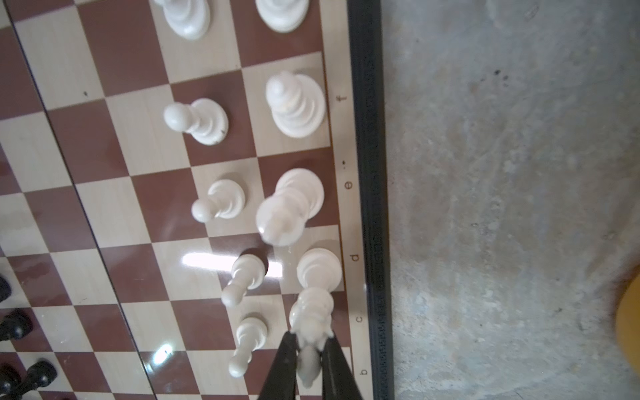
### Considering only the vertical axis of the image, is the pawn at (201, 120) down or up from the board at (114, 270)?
up

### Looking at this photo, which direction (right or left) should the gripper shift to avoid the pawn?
right

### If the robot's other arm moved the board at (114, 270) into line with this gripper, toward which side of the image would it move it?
right

